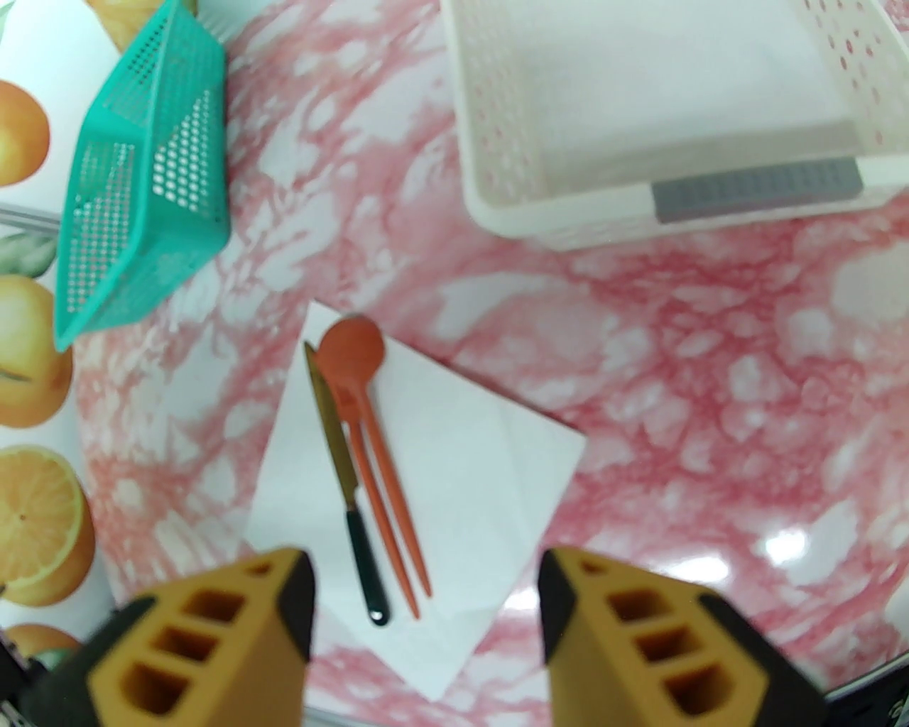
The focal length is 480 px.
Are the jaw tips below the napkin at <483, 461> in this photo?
yes
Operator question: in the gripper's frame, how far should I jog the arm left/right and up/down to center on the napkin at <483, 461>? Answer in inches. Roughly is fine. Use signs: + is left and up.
-1, -3
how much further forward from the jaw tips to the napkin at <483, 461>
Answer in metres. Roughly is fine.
0.13
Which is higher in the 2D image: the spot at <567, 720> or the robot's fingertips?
the robot's fingertips
